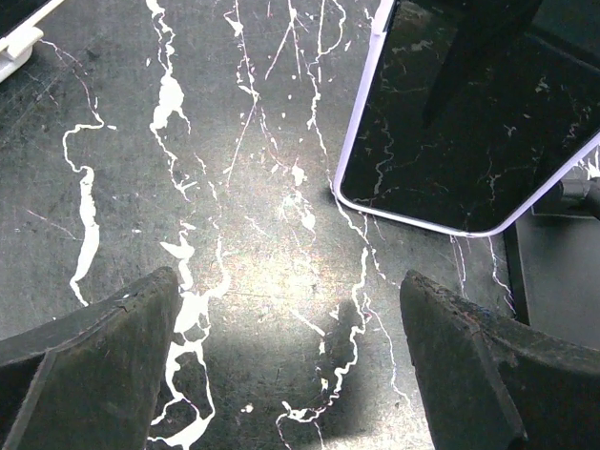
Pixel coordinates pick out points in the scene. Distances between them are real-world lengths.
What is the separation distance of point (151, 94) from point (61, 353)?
0.14 metres

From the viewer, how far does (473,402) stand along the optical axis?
0.09 metres

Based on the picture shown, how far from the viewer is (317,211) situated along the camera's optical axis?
0.616 ft

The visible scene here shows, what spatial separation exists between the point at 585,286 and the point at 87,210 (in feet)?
0.76

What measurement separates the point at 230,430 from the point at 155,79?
0.513 feet

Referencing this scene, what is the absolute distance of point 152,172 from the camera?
17.9 centimetres

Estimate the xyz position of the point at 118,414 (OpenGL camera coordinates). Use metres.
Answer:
(-0.043, -0.045, -0.097)

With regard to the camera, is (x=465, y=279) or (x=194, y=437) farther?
(x=465, y=279)

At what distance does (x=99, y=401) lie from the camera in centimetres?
8.7

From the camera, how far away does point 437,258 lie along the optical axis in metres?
0.19

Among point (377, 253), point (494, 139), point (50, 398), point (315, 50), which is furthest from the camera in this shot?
point (315, 50)

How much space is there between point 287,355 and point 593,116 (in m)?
0.14

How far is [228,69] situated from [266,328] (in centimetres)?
12.3

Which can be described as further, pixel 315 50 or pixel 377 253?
pixel 315 50

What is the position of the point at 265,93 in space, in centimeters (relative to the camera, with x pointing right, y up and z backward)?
(-1.7, 6.3, -19.9)

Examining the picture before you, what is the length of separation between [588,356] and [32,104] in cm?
21.3

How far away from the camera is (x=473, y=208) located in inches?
6.72

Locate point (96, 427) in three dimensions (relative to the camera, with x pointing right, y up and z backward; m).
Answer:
(-0.043, -0.043, -0.086)

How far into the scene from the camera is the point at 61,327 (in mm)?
89

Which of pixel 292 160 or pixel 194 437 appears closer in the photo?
pixel 194 437

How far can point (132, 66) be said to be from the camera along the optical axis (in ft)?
0.62

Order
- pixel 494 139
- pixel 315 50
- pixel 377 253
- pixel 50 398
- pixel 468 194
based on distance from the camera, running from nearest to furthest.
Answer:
1. pixel 50 398
2. pixel 494 139
3. pixel 468 194
4. pixel 377 253
5. pixel 315 50

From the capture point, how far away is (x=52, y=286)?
0.16 metres
